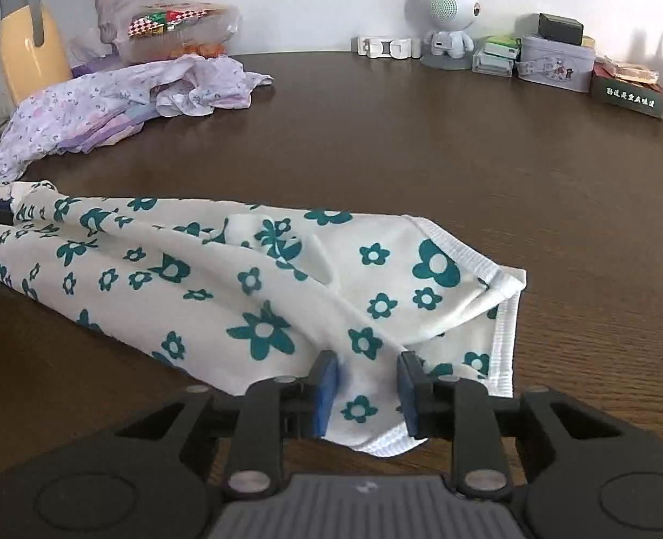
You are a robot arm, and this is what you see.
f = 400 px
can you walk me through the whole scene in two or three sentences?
a black gripper is at a dark brown wooden table, with its two fingers at a white cloth covered in green flowers. a heap of pale flowery fabric sits at the back left next to a plastic bag. along the back there's a small white figure and some little boxes against a pale wall.

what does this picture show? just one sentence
it shows a gripper reaching a flower-patterned cloth on a dark wooden table, with more fabric and small items towards the back.

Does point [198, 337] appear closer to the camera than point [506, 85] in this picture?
yes

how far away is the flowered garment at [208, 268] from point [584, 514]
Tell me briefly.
Looks like 19.1 cm.

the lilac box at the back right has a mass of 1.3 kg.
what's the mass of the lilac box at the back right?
the lilac box has a mass of 1.3 kg.

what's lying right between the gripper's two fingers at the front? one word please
cloth

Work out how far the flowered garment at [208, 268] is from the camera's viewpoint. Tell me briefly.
Approximately 20.1 cm.

